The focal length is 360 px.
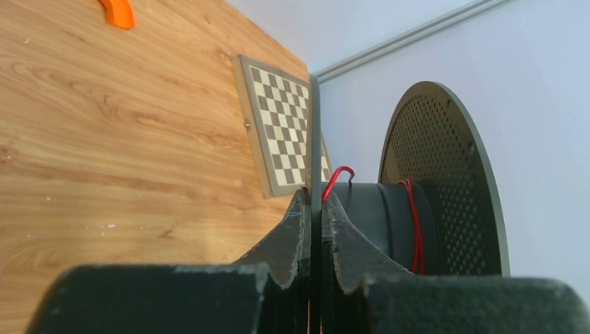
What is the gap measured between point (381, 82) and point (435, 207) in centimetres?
89.2

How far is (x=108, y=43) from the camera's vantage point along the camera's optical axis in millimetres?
492

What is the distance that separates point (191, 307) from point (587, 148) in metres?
0.928

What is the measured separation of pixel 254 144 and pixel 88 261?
0.362 m

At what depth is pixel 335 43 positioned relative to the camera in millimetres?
970

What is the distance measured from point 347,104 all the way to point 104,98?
70.9cm

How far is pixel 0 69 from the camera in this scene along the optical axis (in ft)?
1.229

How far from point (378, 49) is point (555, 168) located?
0.534 meters

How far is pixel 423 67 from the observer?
3.078 feet

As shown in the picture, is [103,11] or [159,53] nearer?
[103,11]

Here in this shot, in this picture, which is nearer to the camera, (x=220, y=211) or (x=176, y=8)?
(x=220, y=211)

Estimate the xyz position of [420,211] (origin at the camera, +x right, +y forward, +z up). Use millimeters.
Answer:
(60, 170, -21)

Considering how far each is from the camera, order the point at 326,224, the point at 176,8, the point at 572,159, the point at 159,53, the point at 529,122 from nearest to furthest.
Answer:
the point at 326,224 → the point at 159,53 → the point at 176,8 → the point at 572,159 → the point at 529,122

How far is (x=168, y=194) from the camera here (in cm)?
50.4

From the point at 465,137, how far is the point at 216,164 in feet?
1.649

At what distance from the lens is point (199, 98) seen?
0.615m

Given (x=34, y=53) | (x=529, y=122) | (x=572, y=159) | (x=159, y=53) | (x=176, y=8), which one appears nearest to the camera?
(x=34, y=53)

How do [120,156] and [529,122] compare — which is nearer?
[120,156]

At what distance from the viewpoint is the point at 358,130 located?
1011mm

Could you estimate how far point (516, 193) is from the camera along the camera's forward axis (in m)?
0.775

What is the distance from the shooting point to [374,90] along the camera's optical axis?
100.5cm

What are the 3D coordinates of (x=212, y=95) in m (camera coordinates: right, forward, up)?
(-0.145, 0.646, 0.126)

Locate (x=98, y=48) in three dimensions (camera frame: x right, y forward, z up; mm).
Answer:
(-252, 476, 153)
